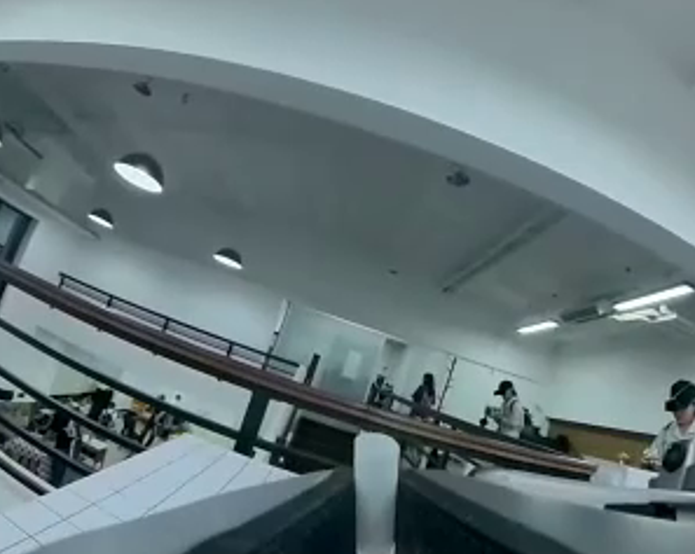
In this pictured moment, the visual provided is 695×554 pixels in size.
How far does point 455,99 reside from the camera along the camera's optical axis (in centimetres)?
121.7

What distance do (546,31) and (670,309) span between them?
10.980ft

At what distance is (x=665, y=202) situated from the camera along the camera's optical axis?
1.219 meters

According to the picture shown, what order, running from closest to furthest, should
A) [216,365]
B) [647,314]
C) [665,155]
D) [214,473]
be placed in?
[214,473]
[216,365]
[665,155]
[647,314]

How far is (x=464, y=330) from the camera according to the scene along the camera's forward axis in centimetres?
476.2

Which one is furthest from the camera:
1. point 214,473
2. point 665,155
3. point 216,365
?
point 665,155

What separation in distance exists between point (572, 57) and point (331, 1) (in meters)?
1.122

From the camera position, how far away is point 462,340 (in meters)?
4.720

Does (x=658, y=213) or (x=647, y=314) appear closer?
(x=658, y=213)

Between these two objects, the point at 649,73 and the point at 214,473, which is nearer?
the point at 214,473

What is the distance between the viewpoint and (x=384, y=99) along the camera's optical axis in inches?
46.16

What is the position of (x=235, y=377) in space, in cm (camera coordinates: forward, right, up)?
(102.9, -34.6, -30.5)

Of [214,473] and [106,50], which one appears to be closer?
[214,473]

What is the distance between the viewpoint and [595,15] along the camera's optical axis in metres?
1.388

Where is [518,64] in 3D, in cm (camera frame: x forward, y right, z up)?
(129.7, 71.7, 92.2)

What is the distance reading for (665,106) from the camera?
1.337 m

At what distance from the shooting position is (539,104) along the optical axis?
1260 mm

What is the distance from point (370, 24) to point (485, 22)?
20.97 inches

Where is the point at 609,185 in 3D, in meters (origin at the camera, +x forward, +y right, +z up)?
(1.205, 1.052, 0.384)

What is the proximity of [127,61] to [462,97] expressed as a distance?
1.373m

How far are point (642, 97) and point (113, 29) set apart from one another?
2.473 metres

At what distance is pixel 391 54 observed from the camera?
1243mm

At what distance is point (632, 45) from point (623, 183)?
95.1cm
